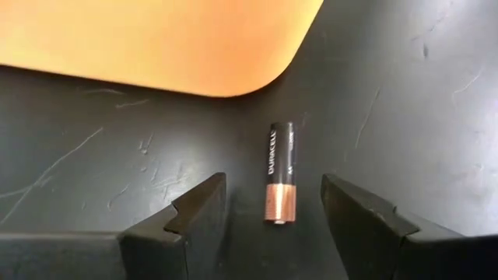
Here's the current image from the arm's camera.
(1) Tell the distance of the fingers tips to the Duracell battery located at (281, 171). Measure in centimetres.
Solution: 2.4 centimeters
